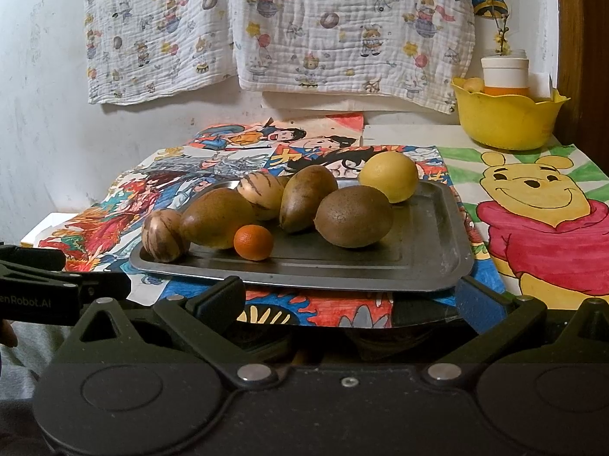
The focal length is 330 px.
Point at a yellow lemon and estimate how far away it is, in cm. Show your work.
Location: (389, 176)
Opposite edges: (367, 160), (415, 190)
Size in pixels = √((415 − 367)² + (190 − 160)²) = 57 px
Actual size ≈ 5.9 cm
Distance = focal length × actual size ÷ size in pixels = 330 × 5.9 ÷ 57 = 34.2 cm
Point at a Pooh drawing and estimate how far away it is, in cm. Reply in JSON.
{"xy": [564, 232], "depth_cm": 28.1}
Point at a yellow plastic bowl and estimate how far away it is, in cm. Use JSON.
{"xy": [507, 119], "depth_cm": 43.3}
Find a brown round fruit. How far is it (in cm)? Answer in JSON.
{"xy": [354, 216], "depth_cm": 25.6}
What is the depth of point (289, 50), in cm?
57.1
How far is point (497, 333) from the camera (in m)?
0.07
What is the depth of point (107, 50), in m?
0.60
